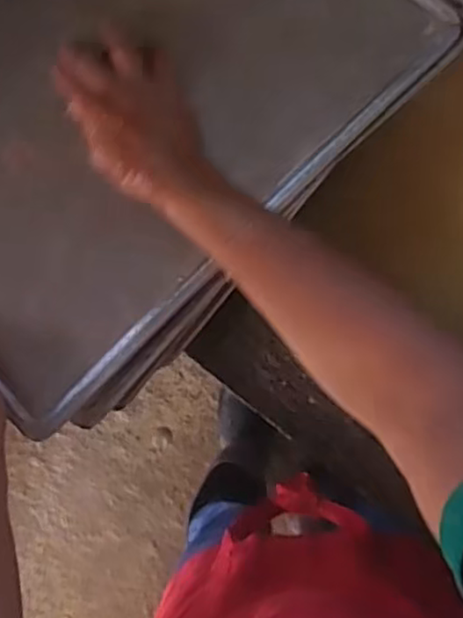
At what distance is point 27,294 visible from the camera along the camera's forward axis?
49.5 centimetres

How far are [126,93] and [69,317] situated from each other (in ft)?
0.58

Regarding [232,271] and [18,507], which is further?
[18,507]

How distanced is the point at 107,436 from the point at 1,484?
2.834 feet

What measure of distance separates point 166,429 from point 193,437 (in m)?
0.05

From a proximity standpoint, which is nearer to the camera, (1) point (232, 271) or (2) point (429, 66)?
(1) point (232, 271)

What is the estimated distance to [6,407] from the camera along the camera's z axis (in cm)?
49.8

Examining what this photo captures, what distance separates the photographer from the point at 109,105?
0.45 metres

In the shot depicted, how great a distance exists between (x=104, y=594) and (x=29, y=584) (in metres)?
0.17

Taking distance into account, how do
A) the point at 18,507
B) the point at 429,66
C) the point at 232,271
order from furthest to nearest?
the point at 18,507, the point at 429,66, the point at 232,271

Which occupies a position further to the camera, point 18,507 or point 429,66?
point 18,507

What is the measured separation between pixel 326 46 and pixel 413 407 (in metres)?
0.29

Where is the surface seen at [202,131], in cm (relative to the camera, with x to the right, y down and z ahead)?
(-2.2, -13.6, 48.7)

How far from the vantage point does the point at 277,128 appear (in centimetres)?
49.8

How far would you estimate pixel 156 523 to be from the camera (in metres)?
1.32

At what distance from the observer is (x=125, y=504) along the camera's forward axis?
1.32 metres

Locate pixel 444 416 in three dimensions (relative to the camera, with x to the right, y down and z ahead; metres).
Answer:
(0.100, 0.048, 0.340)

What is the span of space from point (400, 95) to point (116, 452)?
1.00 m

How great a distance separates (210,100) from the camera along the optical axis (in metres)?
0.49

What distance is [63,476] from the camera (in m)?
1.33

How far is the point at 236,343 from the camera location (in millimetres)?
548

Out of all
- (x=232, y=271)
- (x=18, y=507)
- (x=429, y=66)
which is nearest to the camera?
(x=232, y=271)

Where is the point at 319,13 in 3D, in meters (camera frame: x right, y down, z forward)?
(0.070, -0.232, 0.493)
